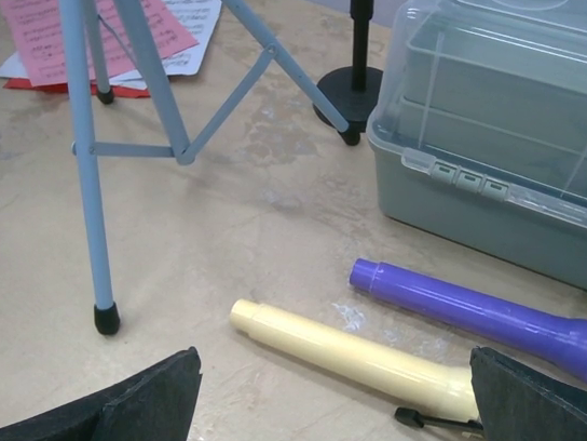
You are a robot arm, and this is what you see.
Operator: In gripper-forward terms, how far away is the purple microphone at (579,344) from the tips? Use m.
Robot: 0.122
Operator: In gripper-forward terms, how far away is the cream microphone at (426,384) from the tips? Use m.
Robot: 0.097
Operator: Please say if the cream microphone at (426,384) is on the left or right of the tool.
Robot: right
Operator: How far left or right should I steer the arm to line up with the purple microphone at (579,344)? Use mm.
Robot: 182 to the right
